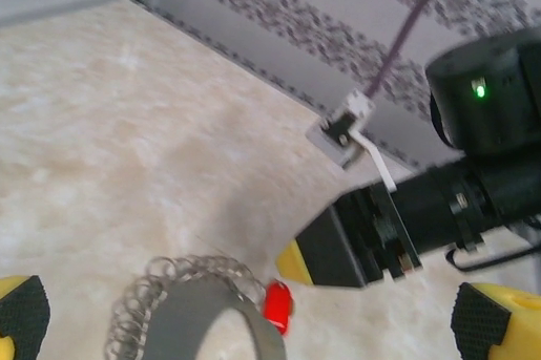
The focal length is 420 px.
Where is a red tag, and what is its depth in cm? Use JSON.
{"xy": [278, 303], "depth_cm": 33.6}
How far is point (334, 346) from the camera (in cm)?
33.6
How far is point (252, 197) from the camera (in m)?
0.433
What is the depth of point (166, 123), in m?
0.475
